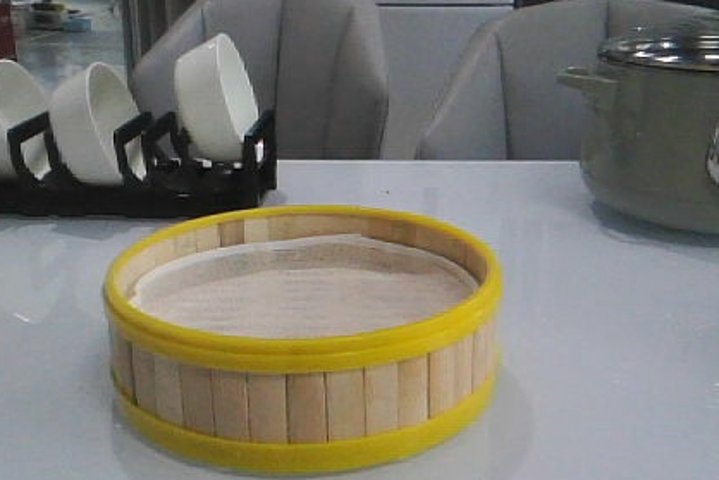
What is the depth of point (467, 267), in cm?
51.5
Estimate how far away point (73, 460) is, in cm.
42.1
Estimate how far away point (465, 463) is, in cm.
41.6
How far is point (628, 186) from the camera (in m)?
0.70
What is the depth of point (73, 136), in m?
0.73
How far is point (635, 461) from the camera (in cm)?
41.5
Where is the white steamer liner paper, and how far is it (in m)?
(298, 286), 0.546 m
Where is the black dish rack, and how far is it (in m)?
(153, 184), 0.754 m
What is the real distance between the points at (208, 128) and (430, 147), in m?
0.36
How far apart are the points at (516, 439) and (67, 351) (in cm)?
28.3
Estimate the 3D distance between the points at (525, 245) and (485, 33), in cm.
50.6
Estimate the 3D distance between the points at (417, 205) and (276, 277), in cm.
30.4
